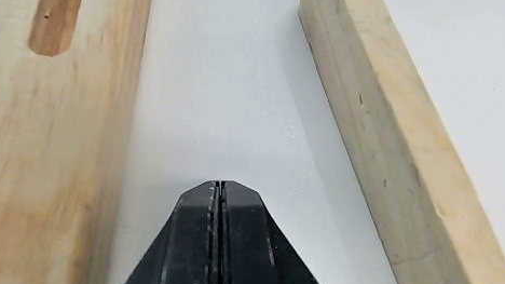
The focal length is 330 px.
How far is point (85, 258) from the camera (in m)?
0.068
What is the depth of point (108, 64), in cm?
8.5
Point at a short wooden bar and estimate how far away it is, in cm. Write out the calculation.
Position in the image: (403, 159)
Opposite edges: (369, 207), (464, 170)
Apparent span = sqrt((464 - 369)^2 + (207 - 170)^2) = 102 px
Real span: about 2.7 cm
Depth = focal length * real span / apparent span = 330 * 2.7 / 102 = 8.7 cm
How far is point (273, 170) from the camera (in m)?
0.106
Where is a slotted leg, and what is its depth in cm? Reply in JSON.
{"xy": [3, 179], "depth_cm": 7.1}
